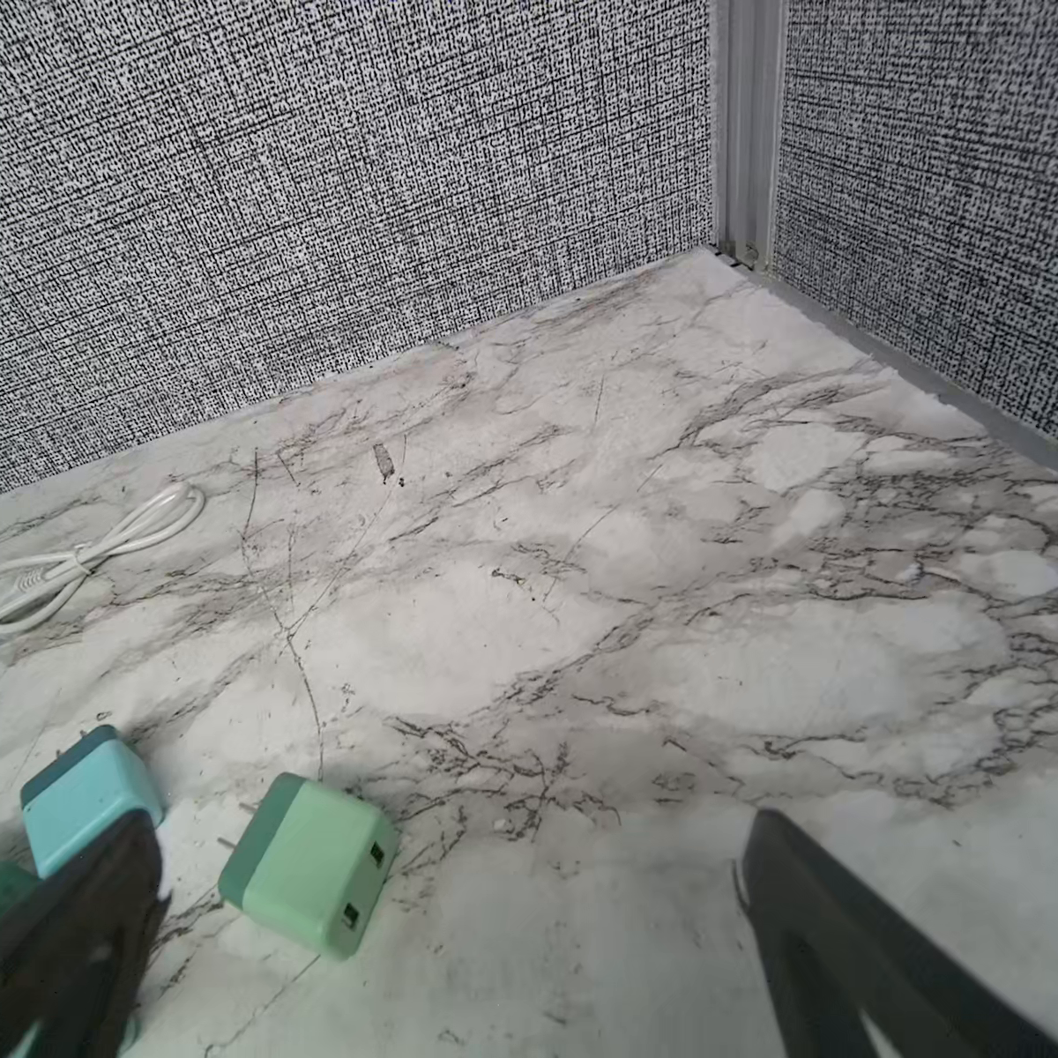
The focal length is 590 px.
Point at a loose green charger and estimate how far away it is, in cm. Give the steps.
Position in the image: (308, 865)
Opposite edges: (245, 829), (379, 896)
Span in the image = √((379 - 245)² + (896 - 829)²) = 150 px
Actual span ≈ 5.1 cm
Distance = focal length · actual span / span in the image = 590 · 5.1 / 150 = 20.1 cm
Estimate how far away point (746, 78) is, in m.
0.46
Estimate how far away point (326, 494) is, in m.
0.39
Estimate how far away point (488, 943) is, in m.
0.18
